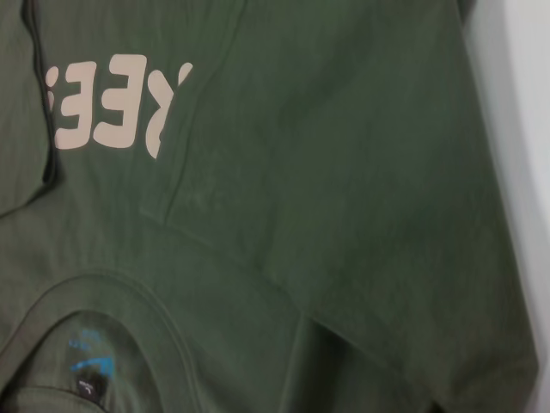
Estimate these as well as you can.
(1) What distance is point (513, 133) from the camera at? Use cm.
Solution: 18.1 cm
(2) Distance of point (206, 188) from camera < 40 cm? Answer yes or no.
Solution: Yes
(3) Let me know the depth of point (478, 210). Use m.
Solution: 0.179 m
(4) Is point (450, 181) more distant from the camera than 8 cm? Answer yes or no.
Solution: Yes
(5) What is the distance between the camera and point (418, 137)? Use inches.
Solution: 7.5 in
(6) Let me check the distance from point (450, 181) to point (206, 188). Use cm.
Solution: 11.9 cm
